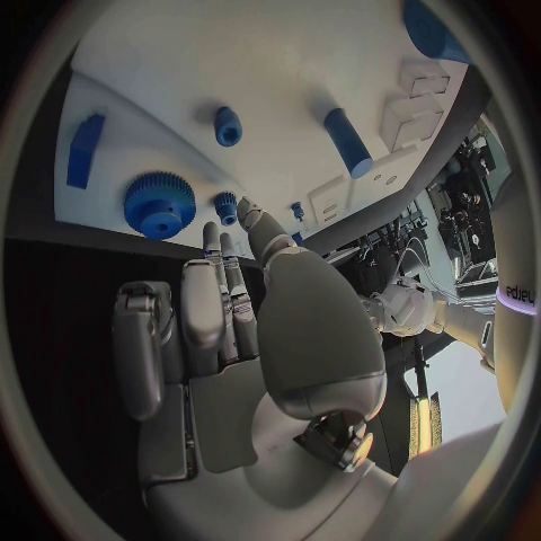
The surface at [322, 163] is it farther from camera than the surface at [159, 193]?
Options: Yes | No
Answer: Yes
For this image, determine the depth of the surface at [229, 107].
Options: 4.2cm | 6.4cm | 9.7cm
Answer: 6.4cm
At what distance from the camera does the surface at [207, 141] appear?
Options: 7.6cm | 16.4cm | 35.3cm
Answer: 7.6cm
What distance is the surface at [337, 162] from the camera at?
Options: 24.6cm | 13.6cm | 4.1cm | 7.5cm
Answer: 13.6cm
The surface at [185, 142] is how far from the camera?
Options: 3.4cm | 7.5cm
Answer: 7.5cm
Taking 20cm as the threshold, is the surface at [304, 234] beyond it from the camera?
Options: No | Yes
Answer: Yes
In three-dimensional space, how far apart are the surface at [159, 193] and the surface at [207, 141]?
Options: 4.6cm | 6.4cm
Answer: 4.6cm
